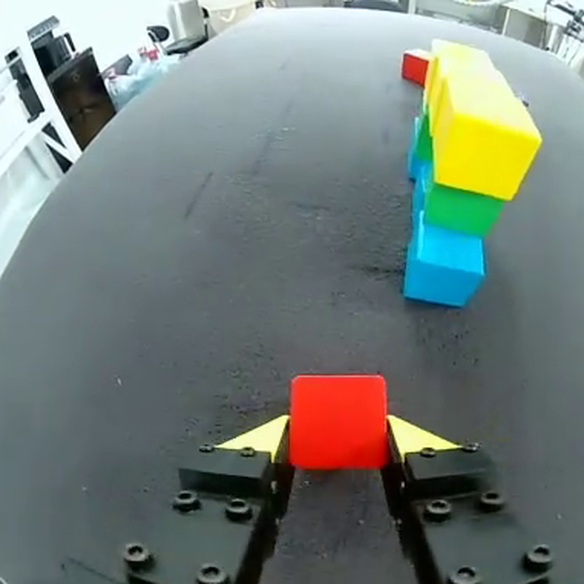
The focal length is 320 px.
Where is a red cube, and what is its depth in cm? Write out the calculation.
Location: (337, 429)
Opposite edges: (290, 422), (387, 422)
Span in pixels = 387 − 290 = 97 px
Real span ≈ 3.1 cm
Distance from the camera = focal length × real span / span in pixels = 320 × 3.1 / 97 = 10.2 cm
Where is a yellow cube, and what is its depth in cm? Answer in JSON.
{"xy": [483, 131], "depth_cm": 8.4}
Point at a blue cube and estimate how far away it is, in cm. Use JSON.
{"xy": [446, 259], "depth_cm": 13.0}
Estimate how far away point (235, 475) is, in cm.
6.6
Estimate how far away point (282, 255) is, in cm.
16.6
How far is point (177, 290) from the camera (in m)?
0.157
